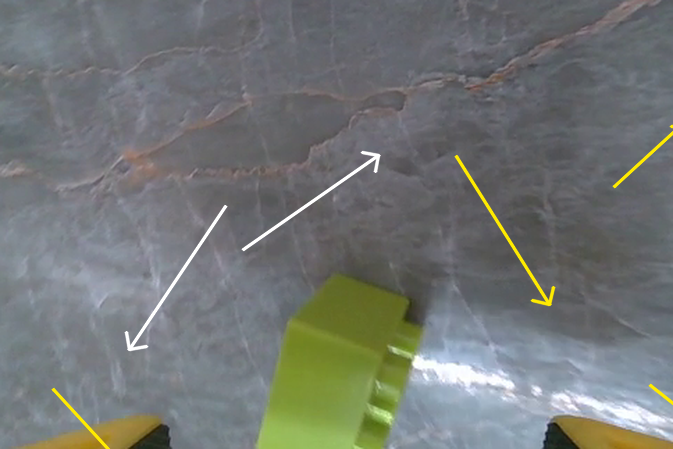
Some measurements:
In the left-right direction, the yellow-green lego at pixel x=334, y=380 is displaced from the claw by 0.004 m to the left.
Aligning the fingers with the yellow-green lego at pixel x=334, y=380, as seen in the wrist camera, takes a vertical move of 0.003 m up.
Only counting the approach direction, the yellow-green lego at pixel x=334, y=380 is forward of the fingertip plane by 0.011 m.
